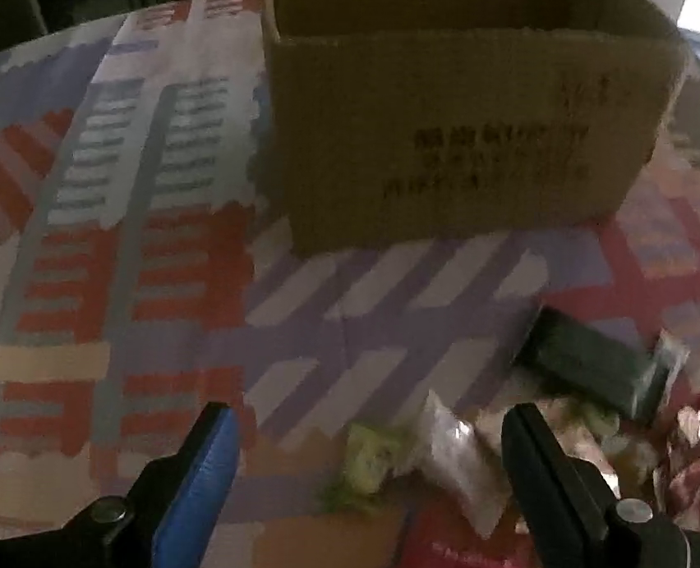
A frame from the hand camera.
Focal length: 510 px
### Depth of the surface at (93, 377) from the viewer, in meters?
The camera is 0.271 meters from the surface at (93, 377).

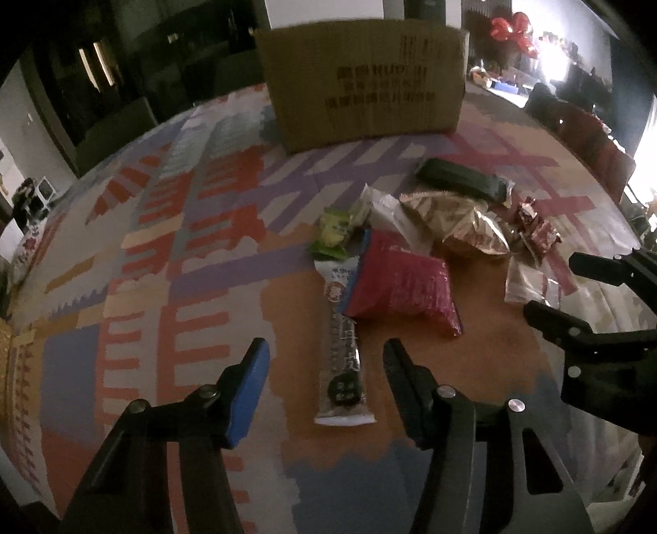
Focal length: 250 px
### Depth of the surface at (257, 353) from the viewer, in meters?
The camera is 0.101 meters from the surface at (257, 353).

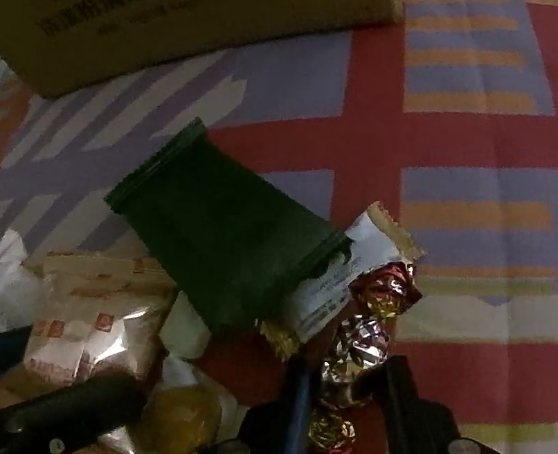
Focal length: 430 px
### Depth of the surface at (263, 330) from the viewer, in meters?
The camera is 0.134 meters from the surface at (263, 330).

